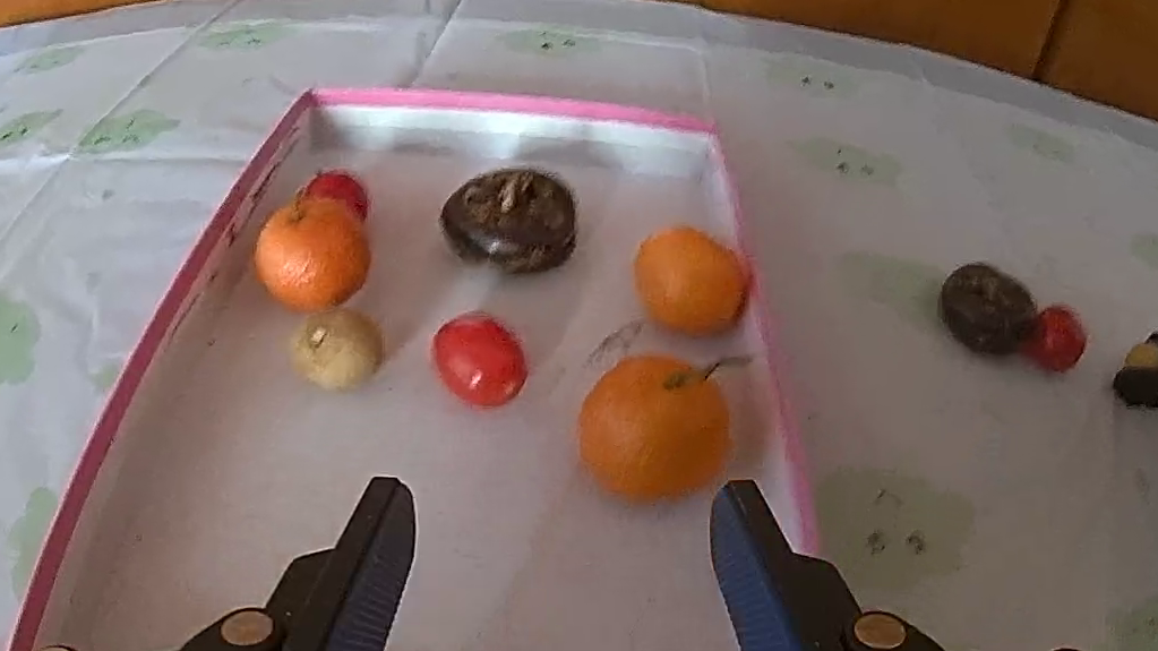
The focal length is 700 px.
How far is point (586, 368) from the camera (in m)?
0.23
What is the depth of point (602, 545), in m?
0.18
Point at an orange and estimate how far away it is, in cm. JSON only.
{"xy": [314, 254], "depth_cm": 21.3}
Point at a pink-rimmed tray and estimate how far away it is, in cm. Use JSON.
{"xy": [565, 634], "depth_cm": 16.3}
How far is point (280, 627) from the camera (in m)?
0.07
